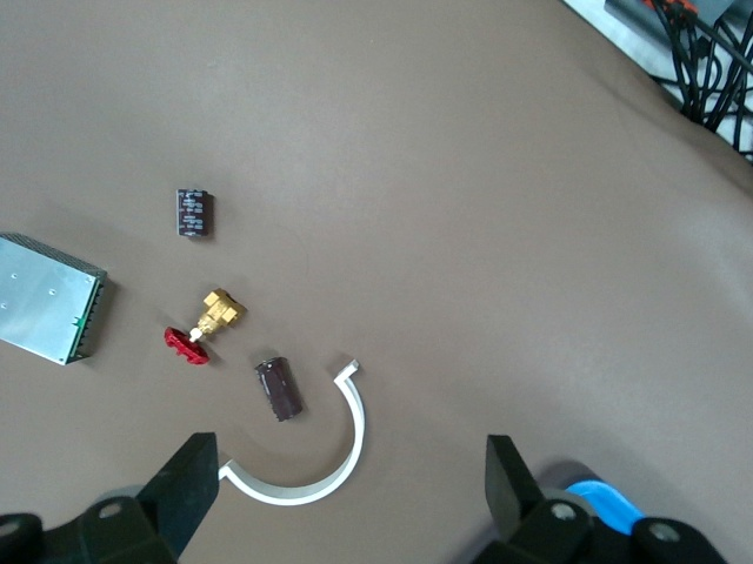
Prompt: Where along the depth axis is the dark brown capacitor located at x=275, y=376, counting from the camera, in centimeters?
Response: 46.6 centimeters.

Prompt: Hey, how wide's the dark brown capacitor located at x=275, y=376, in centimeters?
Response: 3.1 centimeters.

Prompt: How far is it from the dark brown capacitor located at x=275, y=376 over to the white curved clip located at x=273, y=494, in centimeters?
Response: 12.9 centimeters.

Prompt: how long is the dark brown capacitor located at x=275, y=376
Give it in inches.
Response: 2.5 inches.

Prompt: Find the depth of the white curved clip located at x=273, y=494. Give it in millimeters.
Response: 480 millimeters.

